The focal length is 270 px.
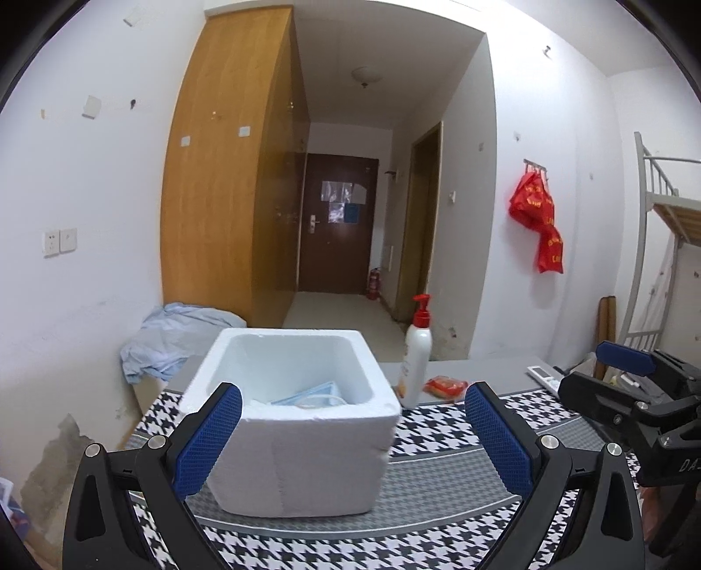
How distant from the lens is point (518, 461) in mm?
61

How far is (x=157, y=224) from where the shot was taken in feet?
3.836

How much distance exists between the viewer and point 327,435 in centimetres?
19.0

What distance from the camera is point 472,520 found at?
220mm

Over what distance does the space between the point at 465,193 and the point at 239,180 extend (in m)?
1.385

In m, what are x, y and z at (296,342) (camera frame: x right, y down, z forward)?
(-0.068, 0.046, 0.324)

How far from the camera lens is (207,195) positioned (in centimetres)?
120.0

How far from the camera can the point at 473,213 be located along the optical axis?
1.485 meters

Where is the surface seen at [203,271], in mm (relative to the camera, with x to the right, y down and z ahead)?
(-823, -185, 1320)

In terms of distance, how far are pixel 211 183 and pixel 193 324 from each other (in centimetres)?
74.2

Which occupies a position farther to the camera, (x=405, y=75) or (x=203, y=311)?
(x=405, y=75)

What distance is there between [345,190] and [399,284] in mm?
1683

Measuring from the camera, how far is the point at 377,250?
3.933 m

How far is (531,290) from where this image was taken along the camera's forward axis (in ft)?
4.667

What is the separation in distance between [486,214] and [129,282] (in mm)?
1931

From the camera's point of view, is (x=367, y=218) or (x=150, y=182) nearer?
(x=150, y=182)

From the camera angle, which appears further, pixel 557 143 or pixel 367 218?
pixel 367 218

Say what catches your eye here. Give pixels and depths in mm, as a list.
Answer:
- foam box (298,456): 191 mm
